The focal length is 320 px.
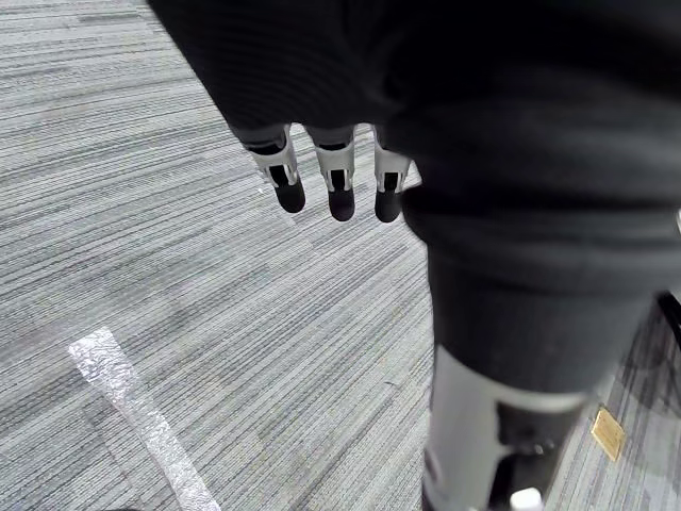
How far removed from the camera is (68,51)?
1.882ft

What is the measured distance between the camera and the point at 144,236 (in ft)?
1.668

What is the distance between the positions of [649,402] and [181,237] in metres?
1.190

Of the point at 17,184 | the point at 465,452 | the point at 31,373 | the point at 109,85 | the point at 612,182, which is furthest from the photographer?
the point at 109,85

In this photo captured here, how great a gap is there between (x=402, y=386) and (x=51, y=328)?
532mm

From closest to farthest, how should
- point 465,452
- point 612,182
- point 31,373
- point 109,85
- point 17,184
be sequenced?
point 612,182
point 465,452
point 31,373
point 17,184
point 109,85

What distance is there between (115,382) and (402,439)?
0.440 metres

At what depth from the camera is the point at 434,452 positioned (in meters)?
0.088

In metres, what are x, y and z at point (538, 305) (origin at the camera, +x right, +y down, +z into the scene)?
(0.035, 0.007, 0.060)

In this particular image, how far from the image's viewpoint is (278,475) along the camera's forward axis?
0.459 m

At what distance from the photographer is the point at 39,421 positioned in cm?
37.8

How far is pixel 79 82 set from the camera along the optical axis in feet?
1.837

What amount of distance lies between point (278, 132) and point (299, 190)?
0.202 ft

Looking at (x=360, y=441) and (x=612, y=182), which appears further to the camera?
(x=360, y=441)

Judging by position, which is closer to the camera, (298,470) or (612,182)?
(612,182)

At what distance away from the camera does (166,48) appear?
0.666 metres

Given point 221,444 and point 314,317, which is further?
point 314,317

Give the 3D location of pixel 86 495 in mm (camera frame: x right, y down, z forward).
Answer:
(-305, 267, 370)

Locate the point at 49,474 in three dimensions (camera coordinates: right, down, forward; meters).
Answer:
(-0.344, 0.239, 0.363)

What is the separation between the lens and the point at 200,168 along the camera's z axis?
594 millimetres

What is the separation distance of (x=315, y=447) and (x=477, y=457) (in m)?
0.481

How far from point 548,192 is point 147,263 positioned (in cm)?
55.9

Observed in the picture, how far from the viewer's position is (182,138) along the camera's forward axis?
60.2cm
